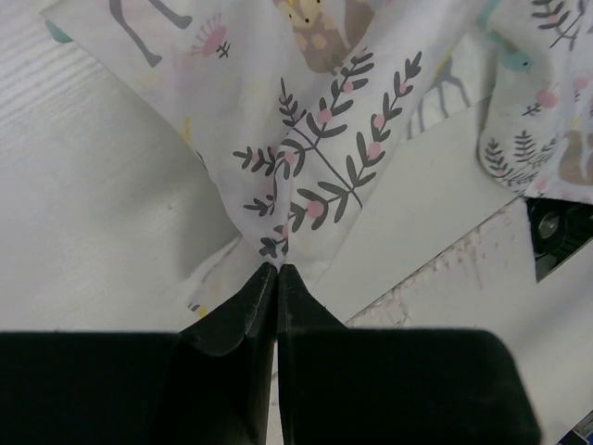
- Guess how far the cloth at <324, 139> is from the lens.
- About 148 millimetres
- Does the spot at pixel <272, 127> lie beyond 100 millimetres of the camera? Return a boolean.
- True
- depth from camera for the dinner table at <84, 233>
- About 213 millimetres
